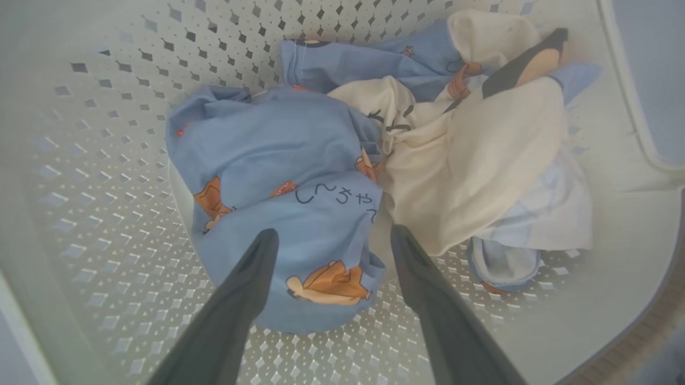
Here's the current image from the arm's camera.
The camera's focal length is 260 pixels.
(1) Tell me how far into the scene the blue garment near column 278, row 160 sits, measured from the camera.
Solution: The depth is 160 mm.
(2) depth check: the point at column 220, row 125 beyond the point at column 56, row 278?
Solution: yes
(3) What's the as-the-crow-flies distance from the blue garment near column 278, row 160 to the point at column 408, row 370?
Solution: Straight line: 141 mm.
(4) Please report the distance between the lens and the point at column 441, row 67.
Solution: Approximately 181 mm.
